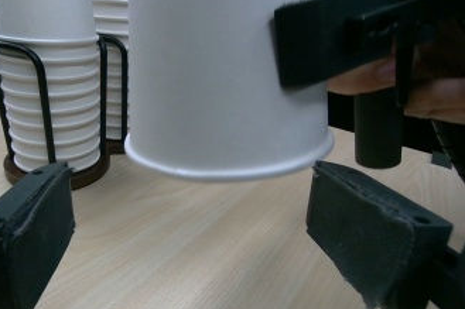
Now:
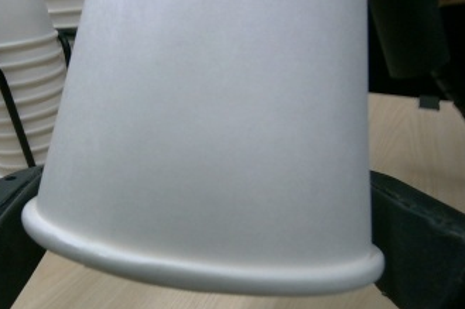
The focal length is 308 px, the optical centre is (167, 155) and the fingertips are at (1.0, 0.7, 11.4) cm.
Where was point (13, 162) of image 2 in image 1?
[34, 153]
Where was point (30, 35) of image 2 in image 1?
[73, 36]
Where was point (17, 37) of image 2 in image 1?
[62, 35]
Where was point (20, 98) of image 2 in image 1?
[54, 92]
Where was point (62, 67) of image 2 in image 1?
[97, 69]
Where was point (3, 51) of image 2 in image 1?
[46, 46]
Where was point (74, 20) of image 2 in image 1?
[114, 27]
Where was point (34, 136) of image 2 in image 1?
[60, 130]
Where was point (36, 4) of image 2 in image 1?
[84, 8]
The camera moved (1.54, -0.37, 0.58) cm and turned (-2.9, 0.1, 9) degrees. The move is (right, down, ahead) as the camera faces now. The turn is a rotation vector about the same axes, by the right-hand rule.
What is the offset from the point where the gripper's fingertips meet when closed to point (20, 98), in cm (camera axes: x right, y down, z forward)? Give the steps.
Same point in image 1: (54, 92)
Lens distortion: small
Without the rotation = (54, 92) rotated by (2.9, -0.1, -9) degrees = (42, 94)
Disparity in x = 42 − 20 = 22 px
Pixels from centre = 42 − 167 = -125 px
Depth = (focal length × move right − pixels from centre × move ahead) ÷ disparity = (308 × 1.54 − (-125) × 0.58) ÷ 22 = (474.32 − (-72.5)) ÷ 22 = 546.82 ÷ 22 = 24.9 cm
Right of the camera = (x − centre x) × depth ÷ focal length = (20 − 167) × 24.9 ÷ 308 = -11.9 cm
Down from the camera = (y − centre y) × depth ÷ focal length = (98 − 155) × 24.9 ÷ 308 = -4.6 cm
Offset = (right, down, depth) − fingertips = (-11.9, -4.6, 24.9) − (1.0, 0.7, 11.4) = (-12.9, -5.3, 13.5) cm
Between the fingers? no
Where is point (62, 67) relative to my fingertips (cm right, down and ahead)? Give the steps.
Same point in image 1: (97, 69)
Lens distortion: small
Without the rotation = (97, 69) rotated by (2.9, -0.1, -9) degrees = (81, 64)
Disparity in x = 81 − 62 = 19 px
Pixels from centre = 81 − 167 = -86 px
Depth = (focal length × move right − pixels from centre × move ahead) ÷ disparity = (308 × 1.54 − (-86) × 0.58) ÷ 19 = (474.32 − (-49.88)) ÷ 19 = 524.2 ÷ 19 = 27.6 cm
Right of the camera = (x − centre x) × depth ÷ focal length = (62 − 167) × 27.6 ÷ 308 = -9.4 cm
Down from the camera = (y − centre y) × depth ÷ focal length = (67 − 155) × 27.6 ÷ 308 = -7.9 cm
Offset = (right, down, depth) − fingertips = (-9.4, -7.9, 27.6) − (1.0, 0.7, 11.4) = (-10.4, -8.6, 16.2) cm
Between the fingers? no
